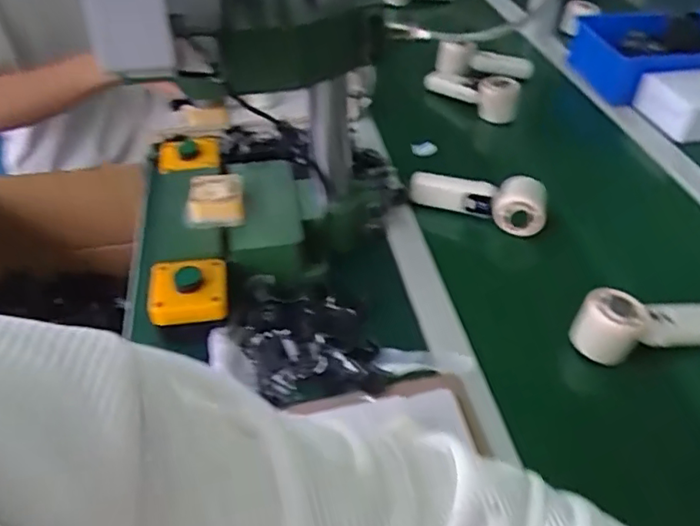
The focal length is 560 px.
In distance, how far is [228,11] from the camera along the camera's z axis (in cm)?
45.6

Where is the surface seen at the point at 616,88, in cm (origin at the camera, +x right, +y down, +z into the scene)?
(44.8, -29.3, 92.4)

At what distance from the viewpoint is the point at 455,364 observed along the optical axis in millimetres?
540

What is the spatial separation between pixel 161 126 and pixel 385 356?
0.566m

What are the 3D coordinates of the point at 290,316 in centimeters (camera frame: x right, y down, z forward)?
(-6.2, 5.6, 59.0)

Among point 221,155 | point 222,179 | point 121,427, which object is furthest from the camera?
point 221,155

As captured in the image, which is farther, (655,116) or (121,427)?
(655,116)

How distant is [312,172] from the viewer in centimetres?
65.1

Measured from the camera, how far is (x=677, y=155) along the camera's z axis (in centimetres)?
83.3

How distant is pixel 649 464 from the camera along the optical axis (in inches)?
19.45

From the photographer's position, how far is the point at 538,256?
2.398 ft

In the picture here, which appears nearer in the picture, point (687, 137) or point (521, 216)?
point (521, 216)

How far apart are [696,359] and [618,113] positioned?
1.741 ft

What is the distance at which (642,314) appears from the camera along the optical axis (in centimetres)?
54.1

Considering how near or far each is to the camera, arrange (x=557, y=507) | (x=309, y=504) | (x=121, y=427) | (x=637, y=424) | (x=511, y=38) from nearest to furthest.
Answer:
(x=121, y=427), (x=309, y=504), (x=557, y=507), (x=637, y=424), (x=511, y=38)

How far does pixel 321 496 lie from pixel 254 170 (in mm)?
524

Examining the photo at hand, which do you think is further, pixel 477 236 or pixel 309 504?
pixel 477 236

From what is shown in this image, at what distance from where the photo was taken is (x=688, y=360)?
54.4 centimetres

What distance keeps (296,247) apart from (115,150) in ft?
1.884

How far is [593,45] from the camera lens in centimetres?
97.2

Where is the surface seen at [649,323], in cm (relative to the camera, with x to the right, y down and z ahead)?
(29.5, 5.9, 53.9)

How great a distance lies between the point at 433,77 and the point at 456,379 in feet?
1.941

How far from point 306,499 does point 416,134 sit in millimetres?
767
